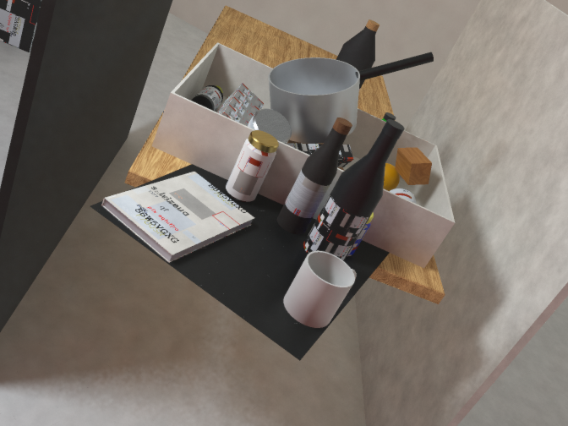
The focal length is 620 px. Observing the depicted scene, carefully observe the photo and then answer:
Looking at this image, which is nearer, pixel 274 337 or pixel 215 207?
pixel 274 337

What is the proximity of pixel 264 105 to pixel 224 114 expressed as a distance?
31.7 centimetres

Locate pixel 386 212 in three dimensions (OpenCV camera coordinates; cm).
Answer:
(20.2, -0.1, 122.6)

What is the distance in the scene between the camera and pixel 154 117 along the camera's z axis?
2839 mm

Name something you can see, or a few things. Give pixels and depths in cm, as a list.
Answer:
- pot [322,79]: 146.7 cm
- mug [316,293]: 93.6 cm
- bottle [314,181]: 111.4 cm
- can [271,124]: 123.2 cm

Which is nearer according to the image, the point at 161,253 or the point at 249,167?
the point at 161,253

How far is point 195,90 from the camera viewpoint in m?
1.456

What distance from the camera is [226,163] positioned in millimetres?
1220

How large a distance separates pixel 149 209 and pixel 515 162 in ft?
3.172

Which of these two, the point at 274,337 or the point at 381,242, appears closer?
the point at 274,337

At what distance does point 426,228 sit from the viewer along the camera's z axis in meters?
1.232

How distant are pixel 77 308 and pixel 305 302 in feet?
3.228

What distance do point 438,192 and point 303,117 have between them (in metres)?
0.346

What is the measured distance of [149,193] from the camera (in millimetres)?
1055

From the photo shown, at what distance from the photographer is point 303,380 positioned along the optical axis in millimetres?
1851

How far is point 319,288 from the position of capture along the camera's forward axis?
931 millimetres

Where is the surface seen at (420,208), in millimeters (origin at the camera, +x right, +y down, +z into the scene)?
(266, -9, 1212)

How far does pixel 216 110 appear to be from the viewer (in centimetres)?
148.2
